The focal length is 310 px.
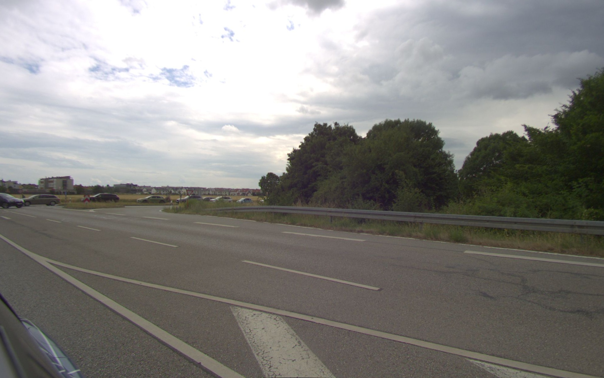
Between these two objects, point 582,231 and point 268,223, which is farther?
point 268,223

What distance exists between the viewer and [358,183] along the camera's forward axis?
19.7m

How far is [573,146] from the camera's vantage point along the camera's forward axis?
43.8 ft

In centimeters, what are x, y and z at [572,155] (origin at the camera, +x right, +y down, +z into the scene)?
(1115, -127, 1274)

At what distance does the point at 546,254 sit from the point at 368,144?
616 inches

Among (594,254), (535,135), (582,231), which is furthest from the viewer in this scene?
(535,135)

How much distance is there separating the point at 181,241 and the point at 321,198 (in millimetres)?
11912

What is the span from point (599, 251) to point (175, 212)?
2404 centimetres

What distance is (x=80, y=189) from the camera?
100 ft

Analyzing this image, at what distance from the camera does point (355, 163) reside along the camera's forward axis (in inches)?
709

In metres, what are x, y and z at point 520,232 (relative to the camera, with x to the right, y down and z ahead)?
(6.78, 1.31, 9.53)

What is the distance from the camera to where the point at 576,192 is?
1295cm

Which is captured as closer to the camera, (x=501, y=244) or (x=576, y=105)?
(x=501, y=244)

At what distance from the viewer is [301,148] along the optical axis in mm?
31246

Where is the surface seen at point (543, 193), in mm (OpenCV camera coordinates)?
(10846, 259, 13808)

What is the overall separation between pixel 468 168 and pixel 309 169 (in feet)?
54.6

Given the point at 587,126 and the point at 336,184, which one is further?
the point at 336,184

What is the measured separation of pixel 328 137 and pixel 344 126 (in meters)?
2.96

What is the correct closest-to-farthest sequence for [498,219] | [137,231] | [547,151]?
[498,219]
[137,231]
[547,151]

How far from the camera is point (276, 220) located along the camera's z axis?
615 inches

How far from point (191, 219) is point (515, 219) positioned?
1546 centimetres

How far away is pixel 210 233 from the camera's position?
11.5m

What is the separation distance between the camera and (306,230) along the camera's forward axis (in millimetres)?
12078
